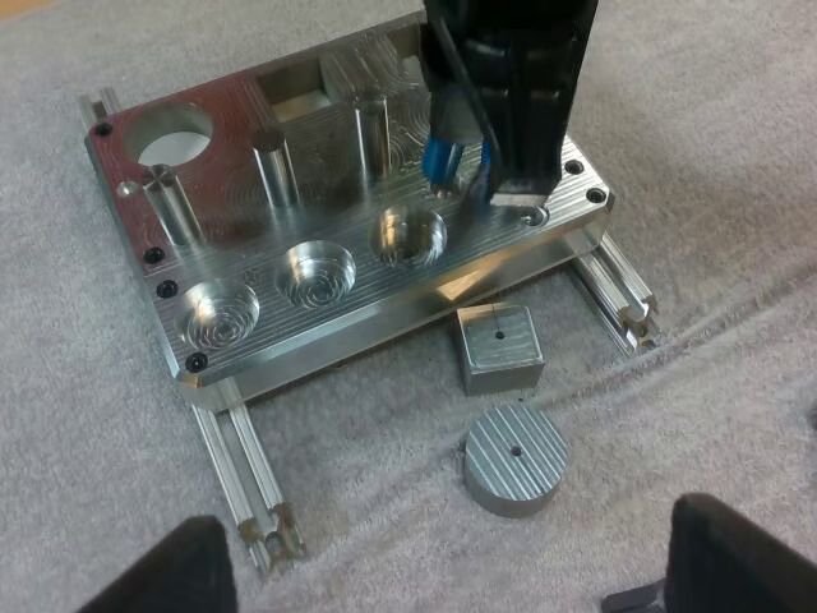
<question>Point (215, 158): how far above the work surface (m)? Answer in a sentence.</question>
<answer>Measured up from the work surface, point (215, 158) is at 0.057 m.</answer>
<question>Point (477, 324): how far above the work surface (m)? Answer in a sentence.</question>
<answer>Point (477, 324) is 0.029 m above the work surface.</answer>
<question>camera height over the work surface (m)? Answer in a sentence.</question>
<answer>The camera is 0.387 m above the work surface.</answer>
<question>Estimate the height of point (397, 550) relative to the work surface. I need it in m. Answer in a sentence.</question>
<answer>Point (397, 550) is 0.000 m above the work surface.</answer>
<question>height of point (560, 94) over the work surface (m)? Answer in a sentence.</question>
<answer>Relative to the work surface, the height of point (560, 94) is 0.203 m.</answer>
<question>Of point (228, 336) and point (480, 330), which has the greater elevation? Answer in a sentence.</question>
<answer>The one that's higher is point (228, 336).</answer>
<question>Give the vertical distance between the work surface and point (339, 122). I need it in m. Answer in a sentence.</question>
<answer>Point (339, 122) is 0.058 m above the work surface.</answer>
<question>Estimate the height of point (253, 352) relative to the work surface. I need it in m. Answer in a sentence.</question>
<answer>Measured up from the work surface, point (253, 352) is at 0.056 m.</answer>
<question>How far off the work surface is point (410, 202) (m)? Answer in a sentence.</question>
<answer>Measured up from the work surface, point (410, 202) is at 0.057 m.</answer>
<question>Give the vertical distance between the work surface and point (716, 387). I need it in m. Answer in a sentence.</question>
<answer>Relative to the work surface, the height of point (716, 387) is 0.000 m.</answer>
